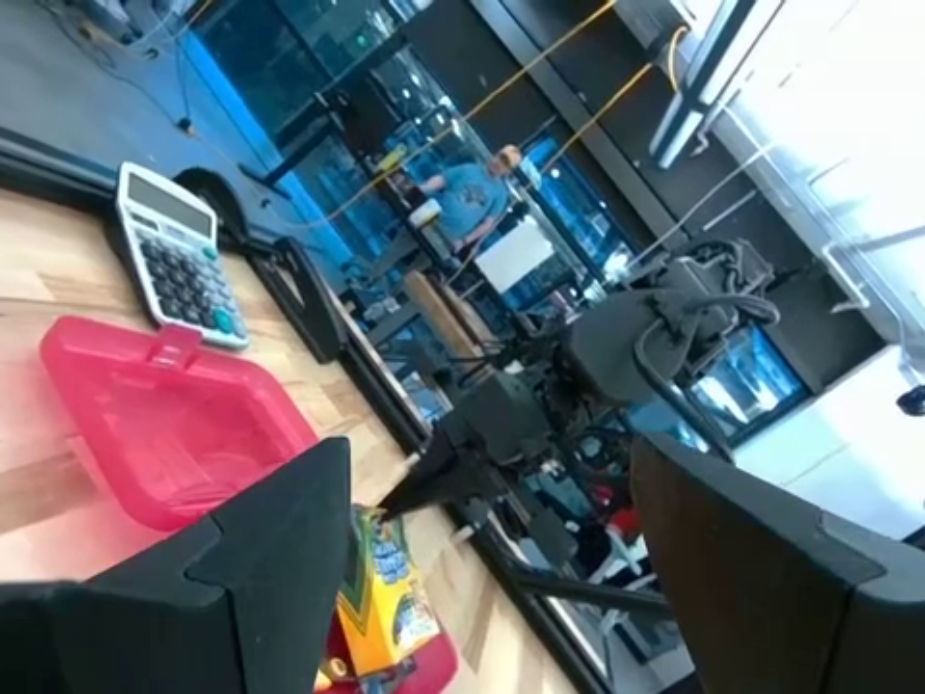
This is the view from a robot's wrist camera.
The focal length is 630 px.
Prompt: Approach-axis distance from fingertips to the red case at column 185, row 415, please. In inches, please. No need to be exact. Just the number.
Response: 11

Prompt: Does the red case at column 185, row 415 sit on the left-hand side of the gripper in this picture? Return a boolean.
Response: true

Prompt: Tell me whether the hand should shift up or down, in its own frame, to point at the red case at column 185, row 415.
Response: down

